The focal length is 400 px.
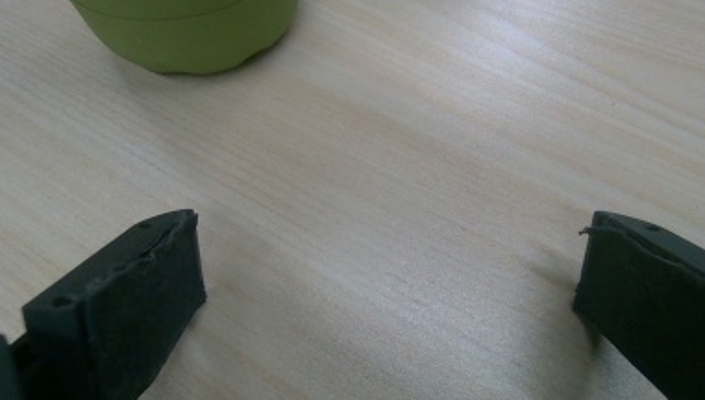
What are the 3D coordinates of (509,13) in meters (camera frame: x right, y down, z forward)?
(0.057, -0.068, 0.145)

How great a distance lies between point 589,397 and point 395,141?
0.260 feet

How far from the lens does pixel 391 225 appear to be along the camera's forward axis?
10.7 centimetres

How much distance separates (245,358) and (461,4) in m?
0.14

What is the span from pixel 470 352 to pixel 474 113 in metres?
0.07

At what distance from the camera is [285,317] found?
0.10 meters

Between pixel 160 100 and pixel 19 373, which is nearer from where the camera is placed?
pixel 19 373

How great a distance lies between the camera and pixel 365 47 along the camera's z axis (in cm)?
13.7

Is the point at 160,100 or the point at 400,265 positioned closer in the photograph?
the point at 400,265

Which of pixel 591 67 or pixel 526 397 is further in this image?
pixel 591 67

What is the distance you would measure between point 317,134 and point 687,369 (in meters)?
0.10

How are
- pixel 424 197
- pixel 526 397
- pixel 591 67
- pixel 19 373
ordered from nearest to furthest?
1. pixel 19 373
2. pixel 526 397
3. pixel 424 197
4. pixel 591 67

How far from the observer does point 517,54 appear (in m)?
0.14

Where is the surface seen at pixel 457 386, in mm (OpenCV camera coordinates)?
(24, 42, 90)

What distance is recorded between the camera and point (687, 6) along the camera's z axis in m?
0.15

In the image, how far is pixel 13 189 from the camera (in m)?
0.11

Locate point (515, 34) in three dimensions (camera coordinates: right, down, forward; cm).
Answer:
(5.7, -5.8, 14.0)

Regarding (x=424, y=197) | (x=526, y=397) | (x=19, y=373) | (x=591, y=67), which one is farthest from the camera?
(x=591, y=67)

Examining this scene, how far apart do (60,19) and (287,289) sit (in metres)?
0.13

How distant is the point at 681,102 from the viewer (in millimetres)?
127

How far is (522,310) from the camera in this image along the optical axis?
0.10m

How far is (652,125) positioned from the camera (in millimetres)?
123
